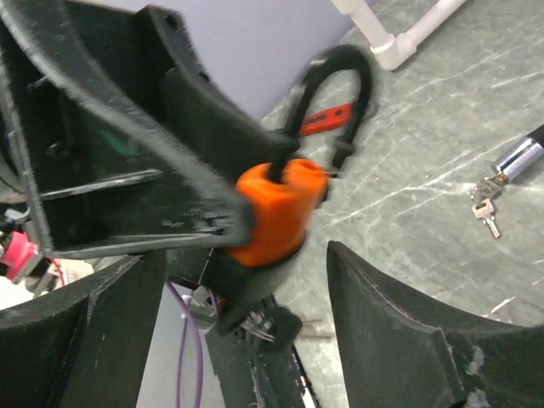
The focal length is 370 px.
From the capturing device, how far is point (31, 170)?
0.413ft

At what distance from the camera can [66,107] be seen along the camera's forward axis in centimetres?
13.2

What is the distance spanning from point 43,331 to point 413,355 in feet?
0.214

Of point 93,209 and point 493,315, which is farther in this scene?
point 493,315

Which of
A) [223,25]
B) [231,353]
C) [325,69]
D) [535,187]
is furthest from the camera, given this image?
[223,25]

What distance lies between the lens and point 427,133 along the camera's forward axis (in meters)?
0.457

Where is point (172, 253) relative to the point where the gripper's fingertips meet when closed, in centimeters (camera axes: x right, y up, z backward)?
(-11.1, -4.3, -29.8)

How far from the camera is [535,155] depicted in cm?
35.1

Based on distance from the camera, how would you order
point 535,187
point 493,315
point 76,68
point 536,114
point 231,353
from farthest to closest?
point 231,353, point 536,114, point 535,187, point 493,315, point 76,68

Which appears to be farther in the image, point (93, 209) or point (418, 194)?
point (418, 194)

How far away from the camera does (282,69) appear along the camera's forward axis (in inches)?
27.09

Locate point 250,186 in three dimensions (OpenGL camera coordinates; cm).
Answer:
(-0.6, 0.5, -10.7)

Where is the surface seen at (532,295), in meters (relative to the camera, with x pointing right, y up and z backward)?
(0.220, -0.077, -0.318)

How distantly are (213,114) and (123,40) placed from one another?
56 mm

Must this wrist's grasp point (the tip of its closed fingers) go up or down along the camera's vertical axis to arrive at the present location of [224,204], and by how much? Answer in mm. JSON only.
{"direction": "up", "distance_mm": 18}

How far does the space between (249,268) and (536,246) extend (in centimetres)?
32.5

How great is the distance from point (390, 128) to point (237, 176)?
1.282 ft

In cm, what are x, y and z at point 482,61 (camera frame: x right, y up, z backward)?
(25.5, 17.3, -45.2)

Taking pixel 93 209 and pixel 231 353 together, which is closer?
pixel 93 209

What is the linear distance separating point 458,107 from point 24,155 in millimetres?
457

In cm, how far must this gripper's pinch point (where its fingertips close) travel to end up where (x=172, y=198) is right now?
4.4

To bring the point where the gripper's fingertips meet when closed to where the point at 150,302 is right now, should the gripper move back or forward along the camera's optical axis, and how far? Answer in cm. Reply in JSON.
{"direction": "back", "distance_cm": 2.3}

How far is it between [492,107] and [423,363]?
0.440 meters

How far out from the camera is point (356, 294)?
0.335ft

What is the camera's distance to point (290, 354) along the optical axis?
442 millimetres

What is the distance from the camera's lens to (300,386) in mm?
415

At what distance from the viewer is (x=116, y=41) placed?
0.529ft
